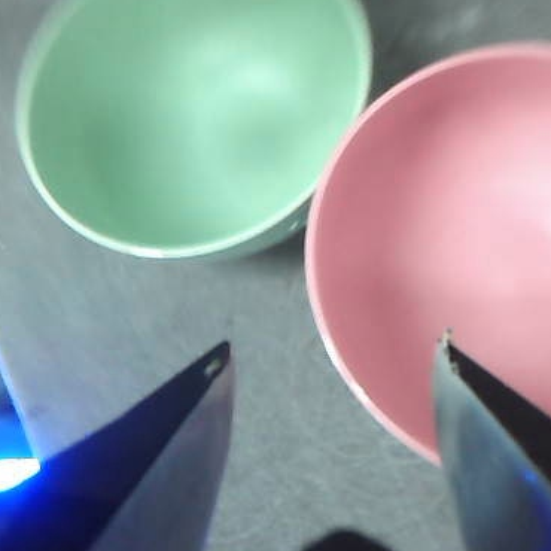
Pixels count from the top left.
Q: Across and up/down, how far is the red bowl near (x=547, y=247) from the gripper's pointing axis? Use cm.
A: right by 9.3, then down by 4.1
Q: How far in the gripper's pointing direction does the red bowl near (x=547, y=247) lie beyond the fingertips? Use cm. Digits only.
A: 15.4
